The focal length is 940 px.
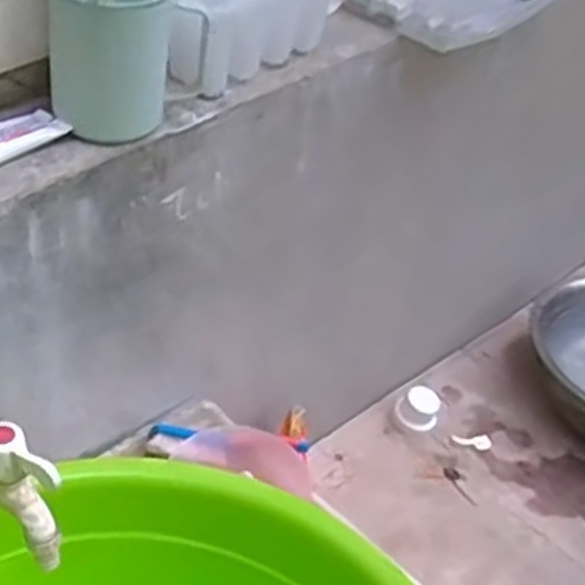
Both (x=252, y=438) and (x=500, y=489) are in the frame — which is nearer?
(x=252, y=438)

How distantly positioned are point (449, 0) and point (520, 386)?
643 mm

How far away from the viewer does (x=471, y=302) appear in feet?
4.515

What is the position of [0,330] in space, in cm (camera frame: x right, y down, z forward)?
(-21.4, 2.7, 67.2)

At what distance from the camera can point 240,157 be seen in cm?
77.7

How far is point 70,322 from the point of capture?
726mm

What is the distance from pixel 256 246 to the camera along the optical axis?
0.883m

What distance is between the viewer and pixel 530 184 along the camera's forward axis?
132.6 cm

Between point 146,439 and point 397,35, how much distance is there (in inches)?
16.89

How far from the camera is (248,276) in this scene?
2.919 ft

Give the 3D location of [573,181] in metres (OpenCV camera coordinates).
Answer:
(0.405, -0.158, 1.423)

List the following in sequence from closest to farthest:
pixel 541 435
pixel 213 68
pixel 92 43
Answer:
1. pixel 92 43
2. pixel 213 68
3. pixel 541 435

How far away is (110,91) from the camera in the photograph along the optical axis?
65.2 centimetres

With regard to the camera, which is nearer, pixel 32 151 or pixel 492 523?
pixel 32 151

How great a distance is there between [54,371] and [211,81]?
10.30 inches

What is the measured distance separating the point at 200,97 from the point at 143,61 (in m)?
0.093

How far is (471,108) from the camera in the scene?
3.482 feet

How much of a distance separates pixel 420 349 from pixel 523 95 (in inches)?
14.02

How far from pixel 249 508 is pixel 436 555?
0.547 meters

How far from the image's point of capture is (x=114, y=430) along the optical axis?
0.839 meters

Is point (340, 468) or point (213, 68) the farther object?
point (340, 468)

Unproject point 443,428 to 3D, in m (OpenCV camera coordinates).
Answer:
(0.206, 0.188, 1.301)

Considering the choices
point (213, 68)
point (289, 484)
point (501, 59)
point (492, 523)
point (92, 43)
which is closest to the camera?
point (92, 43)
